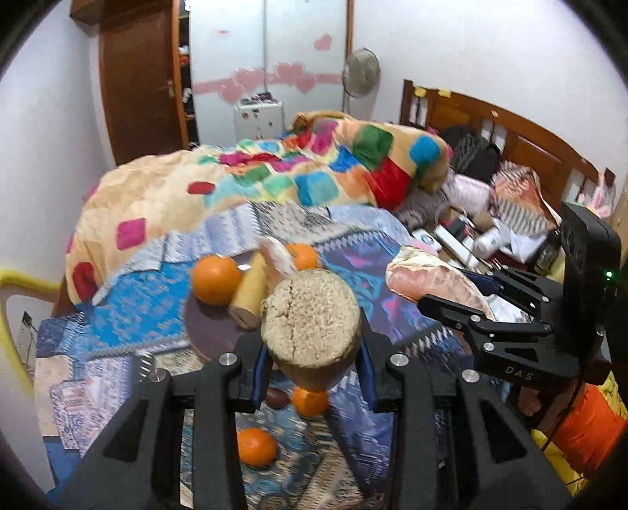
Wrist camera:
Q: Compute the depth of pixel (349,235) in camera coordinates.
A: 39.2 centimeters.
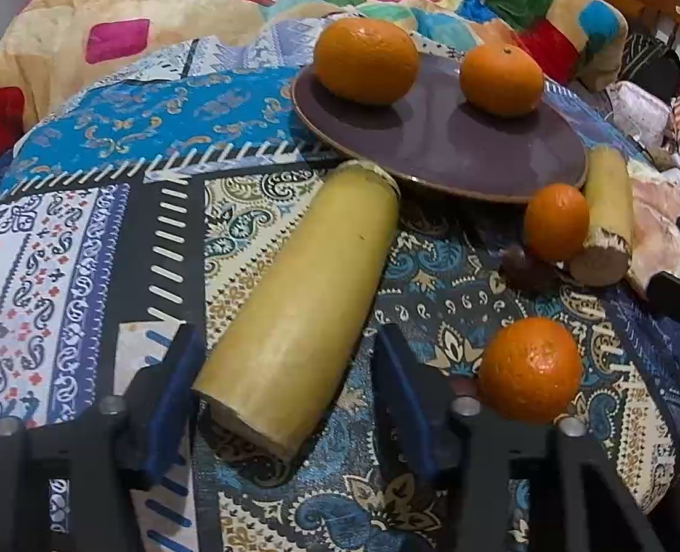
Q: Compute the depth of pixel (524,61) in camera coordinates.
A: 20.8 centimeters.
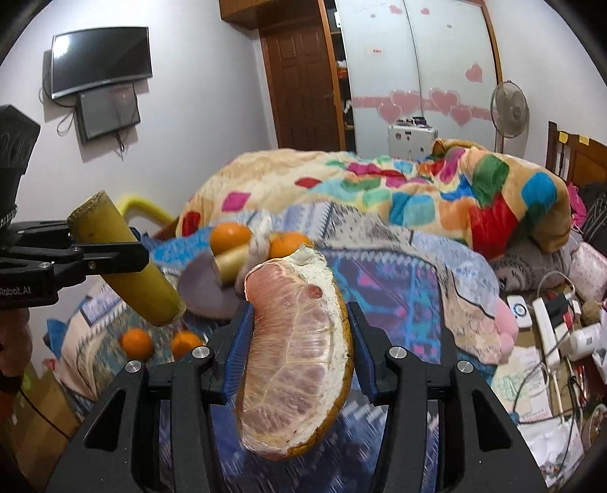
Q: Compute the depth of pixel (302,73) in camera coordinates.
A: 209.1 centimeters.
